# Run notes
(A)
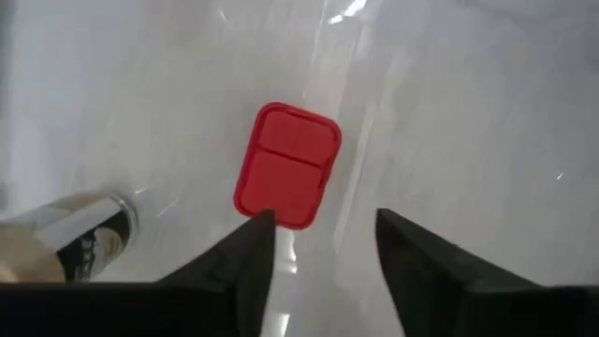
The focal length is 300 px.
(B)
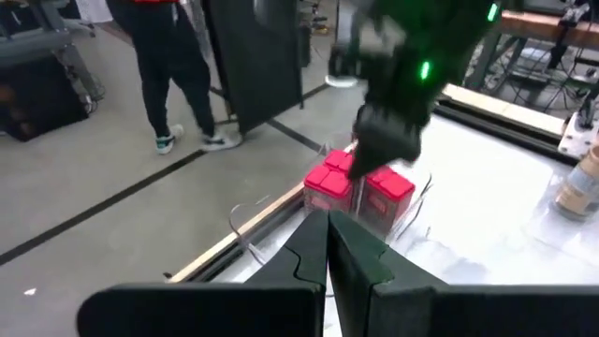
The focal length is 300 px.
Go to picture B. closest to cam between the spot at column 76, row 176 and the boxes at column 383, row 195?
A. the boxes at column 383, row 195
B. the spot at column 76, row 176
A
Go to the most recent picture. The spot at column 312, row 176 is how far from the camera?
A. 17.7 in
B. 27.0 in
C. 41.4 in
A
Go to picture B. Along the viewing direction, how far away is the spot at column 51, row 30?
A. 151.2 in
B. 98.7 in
B
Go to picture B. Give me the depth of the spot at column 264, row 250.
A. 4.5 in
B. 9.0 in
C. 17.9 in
C
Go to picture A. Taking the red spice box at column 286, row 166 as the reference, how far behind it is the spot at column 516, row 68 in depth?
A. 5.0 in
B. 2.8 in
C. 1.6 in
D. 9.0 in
B
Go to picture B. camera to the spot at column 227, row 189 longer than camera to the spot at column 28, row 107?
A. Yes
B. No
B
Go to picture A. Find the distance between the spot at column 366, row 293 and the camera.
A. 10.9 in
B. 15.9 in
A
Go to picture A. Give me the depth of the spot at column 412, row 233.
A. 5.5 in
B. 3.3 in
B
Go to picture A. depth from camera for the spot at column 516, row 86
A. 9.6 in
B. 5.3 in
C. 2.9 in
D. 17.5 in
A
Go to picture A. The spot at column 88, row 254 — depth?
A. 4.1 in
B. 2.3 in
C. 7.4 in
C
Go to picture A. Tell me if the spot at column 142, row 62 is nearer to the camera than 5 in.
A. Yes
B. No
B
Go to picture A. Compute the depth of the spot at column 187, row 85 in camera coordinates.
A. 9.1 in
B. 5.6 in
A
